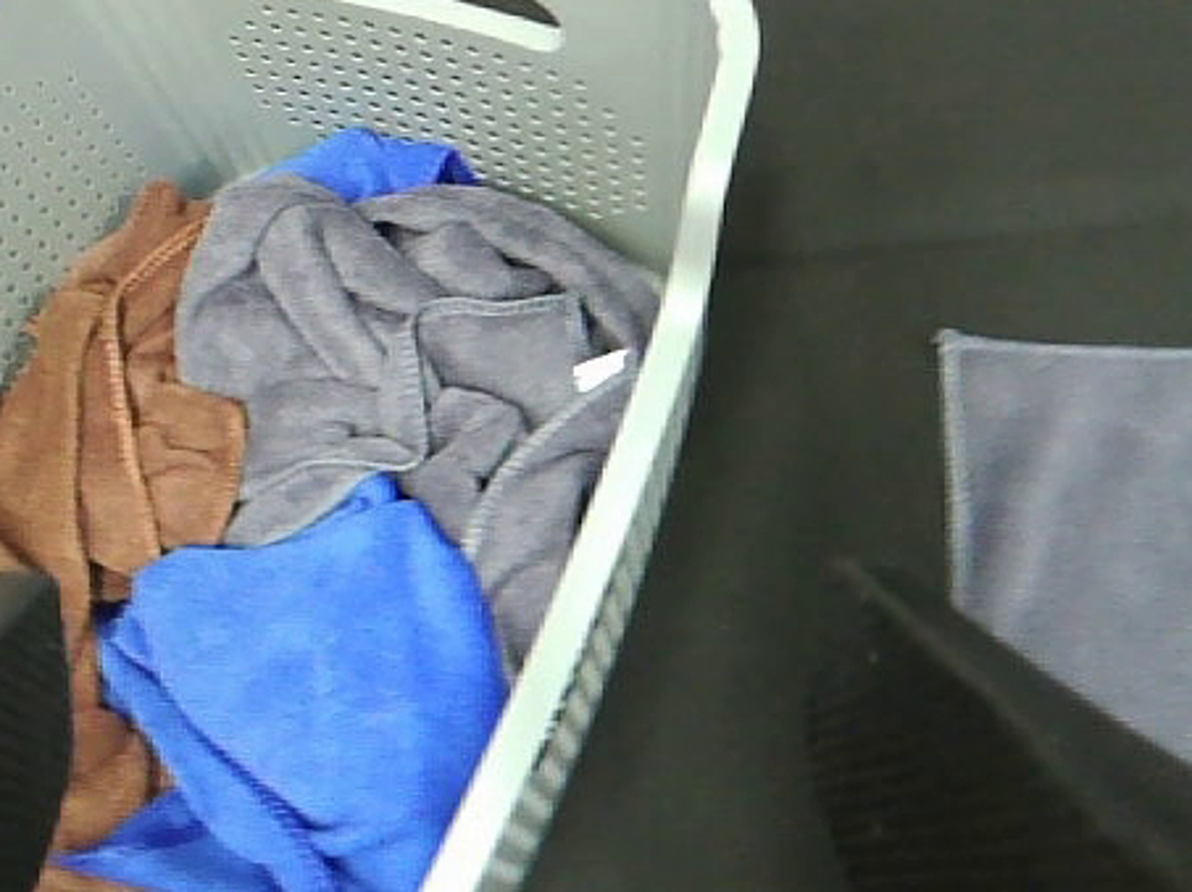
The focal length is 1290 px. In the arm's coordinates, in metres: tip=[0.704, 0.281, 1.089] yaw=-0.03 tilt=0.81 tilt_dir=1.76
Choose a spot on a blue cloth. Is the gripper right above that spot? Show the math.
Blue cloth: pixel (314, 685)
Spot straight below the gripper: (650, 843)
Error right in the image ≈ -0.101 m
Error up in the image ≈ 0.045 m
Image right, in the arm's axes = (cos(yaw), sin(yaw)) = (cos(-0.03), sin(-0.03)) = (1.000, -0.030)
Image up, in the arm's axes = (-sin(yaw), cos(yaw)) = (0.030, 1.000)
Move = error right · image right + error up · image up = -0.101 · (1.000, -0.030) + 0.045 · (0.030, 1.000) = (-0.100, 0.048) m
Target = tip + move = (0.704, 0.281) + (-0.100, 0.048) = (0.604, 0.329) m
Length of the move = √((-0.100)² + 0.048²) = 0.111 m
Lined up (within 0.02 m)? 0.111 ≥ 0.02, so no
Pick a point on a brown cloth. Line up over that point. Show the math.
Brown cloth: pixel (103, 467)
Spot straight below the gripper: (650, 843)
Error right in the image ≈ -0.183 m
Error up in the image ≈ 0.124 m
Image right, in the arm's axes = (cos(yaw), sin(yaw)) = (cos(-0.03), sin(-0.03)) = (1.000, -0.030)
Image up, in the arm's axes = (-sin(yaw), cos(yaw)) = (0.030, 1.000)
Move = error right · image right + error up · image up = -0.183 · (1.000, -0.030) + 0.124 · (0.030, 1.000) = (-0.179, 0.129) m
Target = tip + move = (0.704, 0.281) + (-0.179, 0.129) = (0.525, 0.410) m
Length of the move = √((-0.179)² + 0.129²) = 0.221 m
Lined up to begin with (within 0.02 m)? 0.221 ≥ 0.02, so no
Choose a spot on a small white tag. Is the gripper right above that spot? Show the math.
Small white tag: pixel (588, 374)
Spot straight below the gripper: (650, 843)
Error right in the image ≈ -0.008 m
Error up in the image ≈ 0.150 m
Image right, in the arm's axes = (cos(yaw), sin(yaw)) = (cos(-0.03), sin(-0.03)) = (1.000, -0.030)
Image up, in the arm's axes = (-sin(yaw), cos(yaw)) = (0.030, 1.000)
Move = error right · image right + error up · image up = -0.008 · (1.000, -0.030) + 0.150 · (0.030, 1.000) = (-0.004, 0.150) m
Target = tip + move = (0.704, 0.281) + (-0.004, 0.150) = (0.700, 0.431) m
Length of the move = √((-0.004)² + 0.150²) = 0.150 m
Lined up (within 0.02 m)? 0.150 ≥ 0.02, so no
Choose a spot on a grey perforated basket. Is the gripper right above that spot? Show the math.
Grey perforated basket: pixel (167, 1)
Spot straight below the gripper: (650, 843)
Error right in the image ≈ -0.153 m
Error up in the image ≈ 0.288 m
Image right, in the arm's axes = (cos(yaw), sin(yaw)) = (cos(-0.03), sin(-0.03)) = (1.000, -0.030)
Image up, in the arm's axes = (-sin(yaw), cos(yaw)) = (0.030, 1.000)
Move = error right · image right + error up · image up = -0.153 · (1.000, -0.030) + 0.288 · (0.030, 1.000) = (-0.144, 0.293) m
Target = tip + move = (0.704, 0.281) + (-0.144, 0.293) = (0.560, 0.574) m
Length of the move = √((-0.144)² + 0.293²) = 0.326 m
Lined up (within 0.02 m)? 0.326 ≥ 0.02, so no
